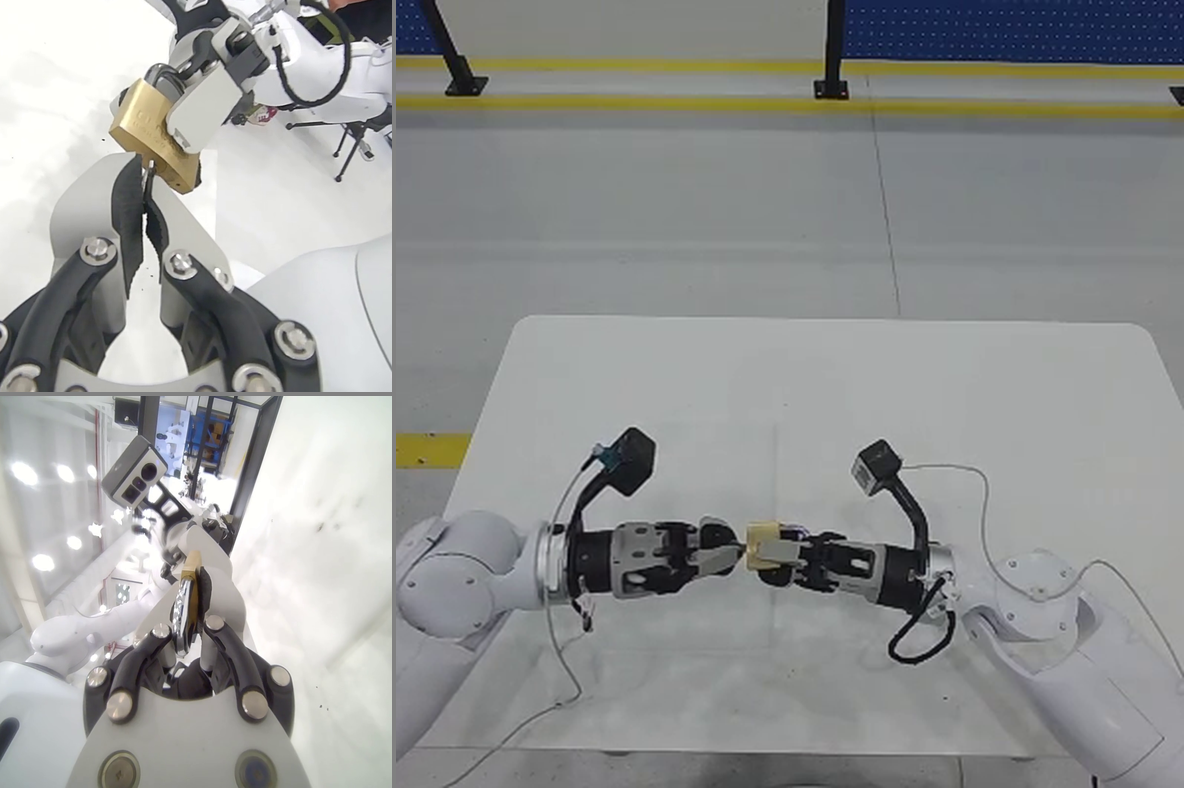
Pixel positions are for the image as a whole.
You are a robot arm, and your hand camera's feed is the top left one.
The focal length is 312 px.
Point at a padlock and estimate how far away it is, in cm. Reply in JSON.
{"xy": [145, 128], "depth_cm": 12.8}
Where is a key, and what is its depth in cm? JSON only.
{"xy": [148, 174], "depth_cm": 13.2}
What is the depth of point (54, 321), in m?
0.07
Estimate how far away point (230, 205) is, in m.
1.65
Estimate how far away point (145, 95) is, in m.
0.13
